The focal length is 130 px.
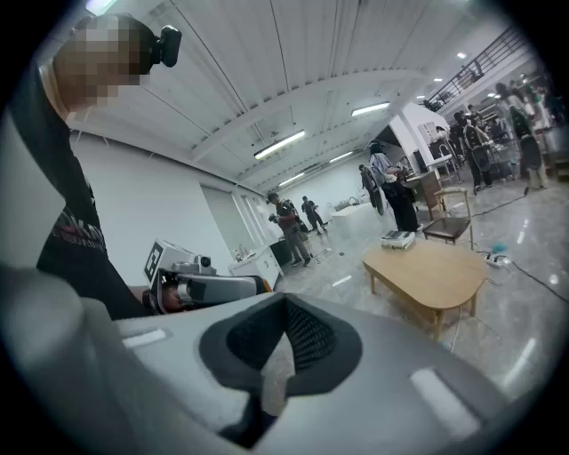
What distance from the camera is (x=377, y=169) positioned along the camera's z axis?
168.9cm

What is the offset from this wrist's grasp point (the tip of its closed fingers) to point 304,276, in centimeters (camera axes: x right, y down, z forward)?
(35.7, 86.5, 226.3)

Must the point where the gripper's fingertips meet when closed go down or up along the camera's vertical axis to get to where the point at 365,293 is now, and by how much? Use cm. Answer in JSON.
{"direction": "down", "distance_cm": 67.4}

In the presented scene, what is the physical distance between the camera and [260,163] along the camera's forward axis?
368.6 centimetres

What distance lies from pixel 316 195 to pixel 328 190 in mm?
500

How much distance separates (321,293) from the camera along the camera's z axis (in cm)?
166.0

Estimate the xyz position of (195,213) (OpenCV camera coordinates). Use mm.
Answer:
(-1434, -210, 1896)

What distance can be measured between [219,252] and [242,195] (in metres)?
2.690

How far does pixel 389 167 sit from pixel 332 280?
6.198ft

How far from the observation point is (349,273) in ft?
5.885

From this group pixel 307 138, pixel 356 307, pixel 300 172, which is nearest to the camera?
pixel 356 307

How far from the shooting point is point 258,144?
2.800 m

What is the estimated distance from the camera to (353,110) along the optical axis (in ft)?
7.361

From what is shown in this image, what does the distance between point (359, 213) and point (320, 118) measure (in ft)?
8.190

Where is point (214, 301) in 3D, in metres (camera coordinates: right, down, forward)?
(-0.076, 0.080, 0.124)

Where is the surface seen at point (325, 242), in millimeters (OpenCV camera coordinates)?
(1195, 452, 3868)

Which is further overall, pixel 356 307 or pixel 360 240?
pixel 360 240

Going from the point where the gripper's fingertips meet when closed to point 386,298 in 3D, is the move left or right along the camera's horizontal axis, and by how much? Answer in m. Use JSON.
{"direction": "right", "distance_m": 0.984}

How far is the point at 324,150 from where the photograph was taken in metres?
4.576

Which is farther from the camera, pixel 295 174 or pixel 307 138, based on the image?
pixel 295 174

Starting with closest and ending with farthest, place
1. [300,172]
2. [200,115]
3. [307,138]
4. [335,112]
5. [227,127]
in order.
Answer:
[200,115] < [227,127] < [335,112] < [307,138] < [300,172]

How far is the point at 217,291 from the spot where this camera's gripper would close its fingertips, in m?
0.071

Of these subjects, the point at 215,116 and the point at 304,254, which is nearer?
the point at 215,116

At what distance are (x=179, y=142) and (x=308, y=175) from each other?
4.451 m

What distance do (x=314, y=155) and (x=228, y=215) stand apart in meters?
3.738

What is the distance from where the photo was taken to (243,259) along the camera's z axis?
2.146 meters

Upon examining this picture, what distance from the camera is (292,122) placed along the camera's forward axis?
8.159 feet
